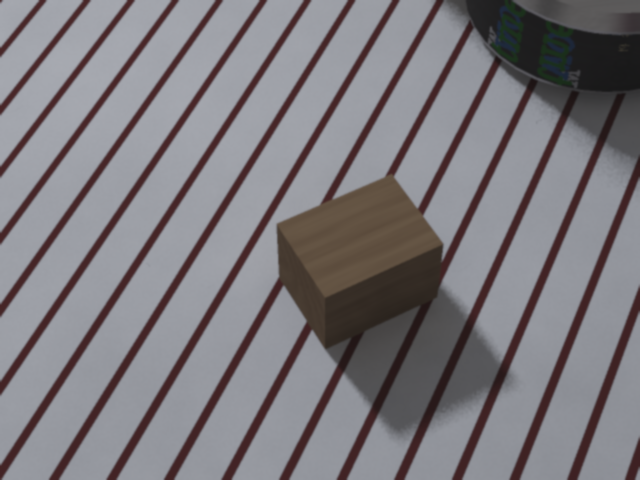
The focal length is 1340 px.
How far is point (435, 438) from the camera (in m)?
0.355
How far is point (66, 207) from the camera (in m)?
0.401
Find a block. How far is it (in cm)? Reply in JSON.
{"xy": [359, 260], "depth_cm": 35.8}
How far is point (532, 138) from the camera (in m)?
0.417
